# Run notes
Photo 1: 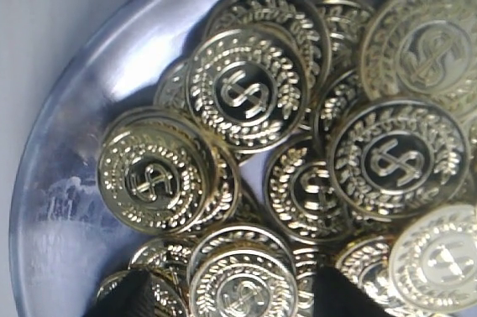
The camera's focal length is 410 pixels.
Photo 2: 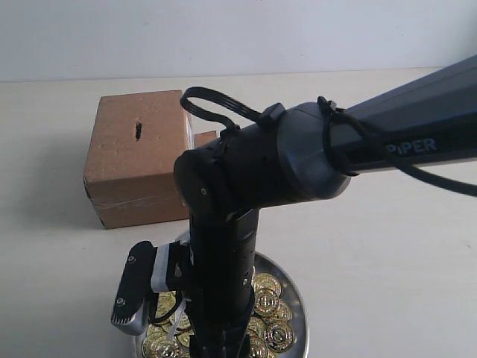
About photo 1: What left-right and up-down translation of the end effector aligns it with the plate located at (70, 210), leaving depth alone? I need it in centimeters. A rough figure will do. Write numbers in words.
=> Left by five centimetres, up by two centimetres.
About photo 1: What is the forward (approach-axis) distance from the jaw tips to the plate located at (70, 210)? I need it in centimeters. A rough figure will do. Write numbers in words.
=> Two centimetres.
